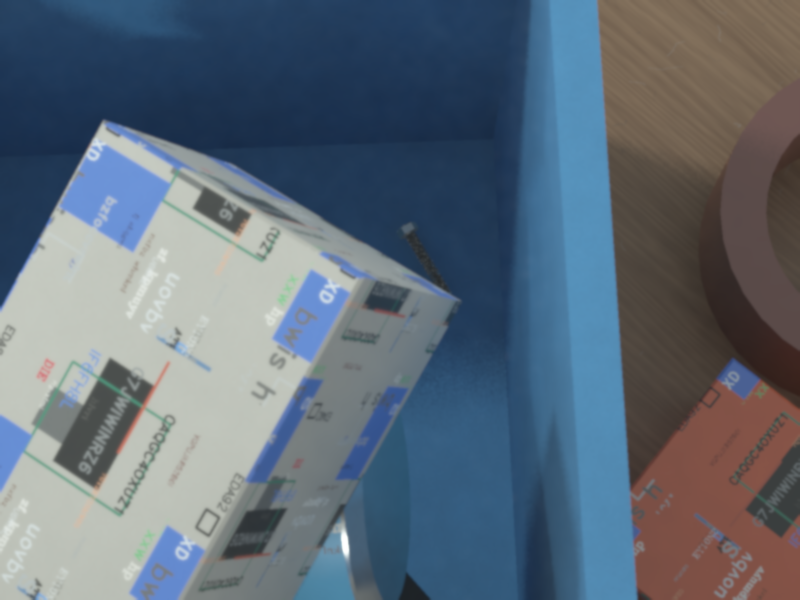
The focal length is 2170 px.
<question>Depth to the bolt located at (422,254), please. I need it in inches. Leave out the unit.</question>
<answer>28.1</answer>
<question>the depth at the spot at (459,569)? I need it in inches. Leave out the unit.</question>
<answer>27.3</answer>
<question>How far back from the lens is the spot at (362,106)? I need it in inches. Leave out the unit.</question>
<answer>27.1</answer>
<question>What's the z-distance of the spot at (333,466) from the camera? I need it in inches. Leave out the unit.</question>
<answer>19.3</answer>
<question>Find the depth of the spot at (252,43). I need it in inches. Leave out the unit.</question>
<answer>24.8</answer>
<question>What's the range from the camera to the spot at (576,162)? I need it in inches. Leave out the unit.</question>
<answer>19.6</answer>
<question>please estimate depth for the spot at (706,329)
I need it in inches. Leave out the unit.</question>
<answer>28.2</answer>
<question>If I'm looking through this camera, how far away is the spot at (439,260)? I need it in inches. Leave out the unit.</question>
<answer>28.3</answer>
